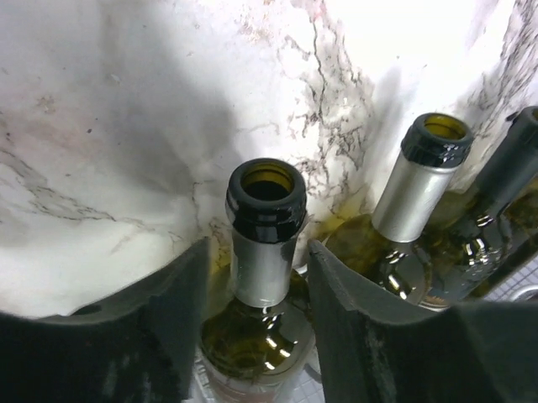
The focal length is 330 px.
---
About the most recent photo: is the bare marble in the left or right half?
left
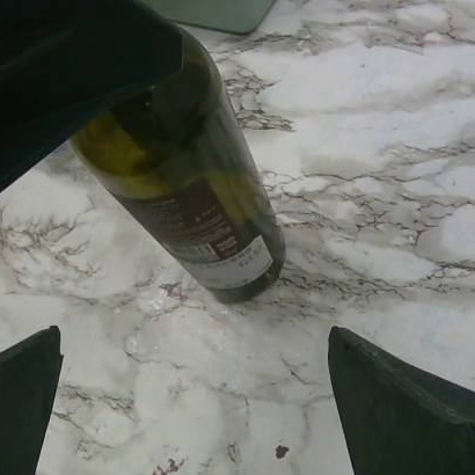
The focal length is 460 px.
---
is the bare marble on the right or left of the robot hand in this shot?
right
